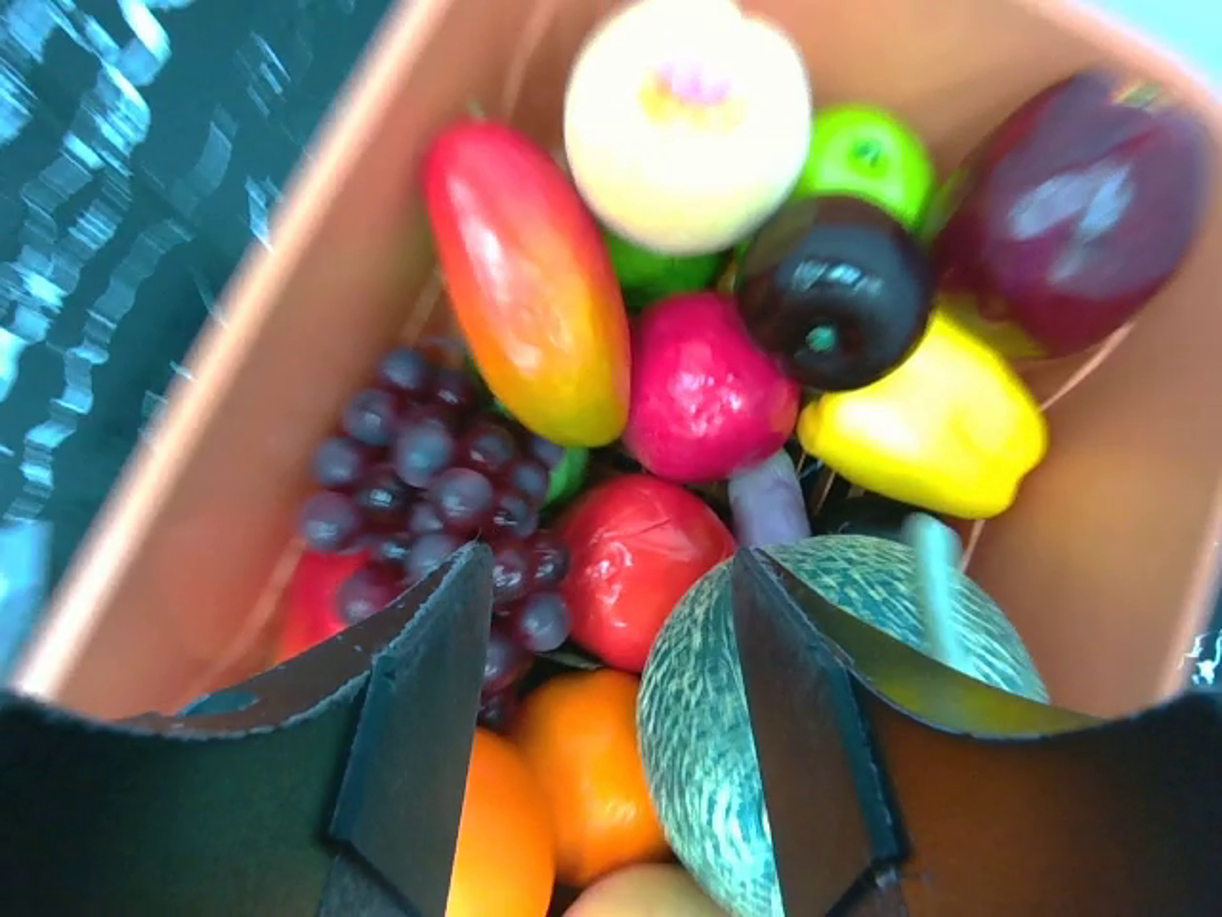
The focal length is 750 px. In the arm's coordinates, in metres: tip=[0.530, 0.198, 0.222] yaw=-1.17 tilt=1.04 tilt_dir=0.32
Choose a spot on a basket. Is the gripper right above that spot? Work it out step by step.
Basket: pixel (231, 440)
Where the gripper would land: (572, 574)
Offset right in the image ≈ -0.096 m
Offset up in the image ≈ 0.035 m
Image right, in the arm's axes = (cos(yaw), sin(yaw)) = (cos(-1.17), sin(-1.17)) = (0.390, -0.921)
Image up, in the arm's axes = (-sin(yaw), cos(yaw)) = (0.921, 0.390)
Move = offset right × image right + offset up × image up = -0.096 × (0.390, -0.921) + 0.035 × (0.921, 0.390) = (-0.005, 0.102) m
Goal = tip + move = (0.530, 0.198) + (-0.005, 0.102) = (0.525, 0.300) m
Length of the move = √((-0.005)² + 0.102²) = 0.102 m
Lined up (within 0.02 m)? 0.102 ≥ 0.02, so no
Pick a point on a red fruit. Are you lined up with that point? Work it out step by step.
Red fruit: pixel (638, 554)
Where the gripper would land: (572, 574)
Offset right in the image ≈ 0.025 m
Offset up in the image ≈ 0.007 m
Image right, in the arm's axes = (cos(yaw), sin(yaw)) = (cos(-1.17), sin(-1.17)) = (0.390, -0.921)
Image up, in the arm's axes = (-sin(yaw), cos(yaw)) = (0.921, 0.390)
Move = offset right × image right + offset up × image up = 0.025 × (0.390, -0.921) + 0.007 × (0.921, 0.390) = (0.016, -0.020) m
Goal = tip + move = (0.530, 0.198) + (0.016, -0.020) = (0.546, 0.178) m
Length of the move = √(0.016² + (-0.020)²) = 0.026 m
Lined up (within 0.02 m)? 0.026 ≥ 0.02, so no
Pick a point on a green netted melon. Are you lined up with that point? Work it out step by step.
Green netted melon: pixel (697, 746)
Where the gripper would land: (572, 574)
Offset right in the image ≈ 0.029 m
Offset up in the image ≈ -0.046 m
Image right, in the arm's axes = (cos(yaw), sin(yaw)) = (cos(-1.17), sin(-1.17)) = (0.390, -0.921)
Image up, in the arm's axes = (-sin(yaw), cos(yaw)) = (0.921, 0.390)
Move = offset right × image right + offset up × image up = 0.029 × (0.390, -0.921) + (-0.046) × (0.921, 0.390) = (-0.031, -0.045) m
Goal = tip + move = (0.530, 0.198) + (-0.031, -0.045) = (0.499, 0.153) m
Length of the move = √((-0.031)² + (-0.045)²) = 0.055 m
Lined up (within 0.02 m)? 0.055 ≥ 0.02, so no
